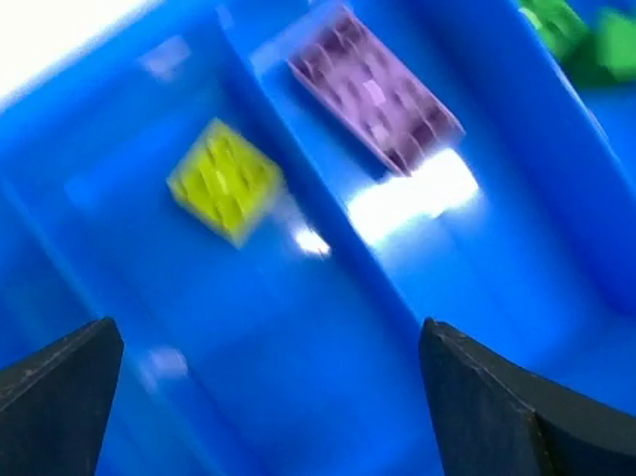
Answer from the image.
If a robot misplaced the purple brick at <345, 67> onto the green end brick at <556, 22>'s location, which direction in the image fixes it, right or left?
Left
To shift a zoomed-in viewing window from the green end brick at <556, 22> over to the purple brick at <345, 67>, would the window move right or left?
Left
